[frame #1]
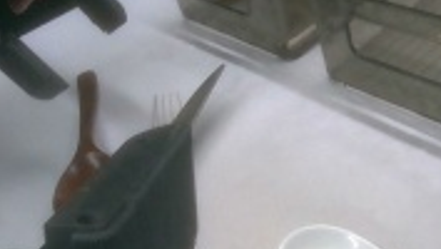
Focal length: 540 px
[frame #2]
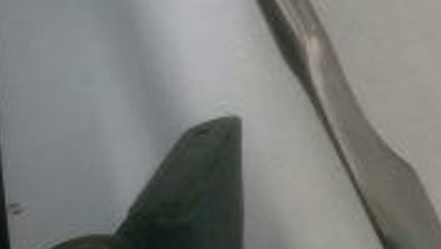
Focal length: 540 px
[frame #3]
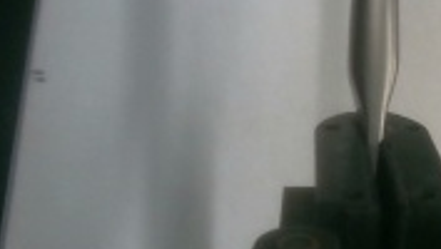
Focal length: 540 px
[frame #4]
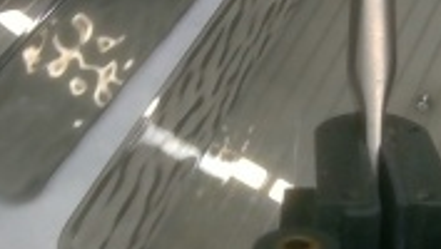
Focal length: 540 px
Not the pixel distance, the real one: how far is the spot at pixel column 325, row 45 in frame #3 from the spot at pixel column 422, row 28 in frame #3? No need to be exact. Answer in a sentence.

The straight-line distance between the spot at pixel column 325, row 45 in frame #3 and the spot at pixel column 422, row 28 in frame #3 is 4 centimeters.

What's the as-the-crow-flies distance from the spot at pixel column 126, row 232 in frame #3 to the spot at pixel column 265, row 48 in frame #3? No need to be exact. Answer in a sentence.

The segment joining the spot at pixel column 126, row 232 in frame #3 and the spot at pixel column 265, row 48 in frame #3 has a length of 6 centimeters.

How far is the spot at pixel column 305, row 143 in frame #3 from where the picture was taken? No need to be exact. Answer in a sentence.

Relative to the camera, the spot at pixel column 305, row 143 in frame #3 sits at a depth of 16 centimeters.

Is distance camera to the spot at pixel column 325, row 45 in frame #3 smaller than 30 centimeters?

Yes.

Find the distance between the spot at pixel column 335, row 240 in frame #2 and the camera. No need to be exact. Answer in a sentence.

Relative to the camera, the spot at pixel column 335, row 240 in frame #2 sits at a depth of 17 centimeters.

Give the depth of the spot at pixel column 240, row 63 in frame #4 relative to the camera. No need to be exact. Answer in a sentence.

The estimated depth of the spot at pixel column 240, row 63 in frame #4 from the camera is 22 centimeters.

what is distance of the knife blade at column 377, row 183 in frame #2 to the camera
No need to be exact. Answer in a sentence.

In camera coordinates, the knife blade at column 377, row 183 in frame #2 has a depth of 9 centimeters.

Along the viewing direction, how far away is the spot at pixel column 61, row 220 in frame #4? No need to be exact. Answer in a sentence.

Looking through the camera, the spot at pixel column 61, row 220 in frame #4 is about 23 centimeters away.

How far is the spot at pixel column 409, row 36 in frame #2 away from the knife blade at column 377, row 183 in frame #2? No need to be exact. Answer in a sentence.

Measured in 3D, the distance from the spot at pixel column 409, row 36 in frame #2 to the knife blade at column 377, row 183 in frame #2 is 12 centimeters.

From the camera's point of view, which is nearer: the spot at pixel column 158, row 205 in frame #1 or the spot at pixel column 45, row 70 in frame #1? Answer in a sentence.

Between the spot at pixel column 158, row 205 in frame #1 and the spot at pixel column 45, row 70 in frame #1, the one closer to the camera is the spot at pixel column 158, row 205 in frame #1.

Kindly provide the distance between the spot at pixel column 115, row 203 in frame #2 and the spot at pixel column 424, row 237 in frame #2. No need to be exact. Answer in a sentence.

Going straight from the spot at pixel column 115, row 203 in frame #2 to the spot at pixel column 424, row 237 in frame #2 covers 9 centimeters.

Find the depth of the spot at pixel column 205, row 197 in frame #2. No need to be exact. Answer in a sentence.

From the lens, the spot at pixel column 205, row 197 in frame #2 is about 8 centimeters away.

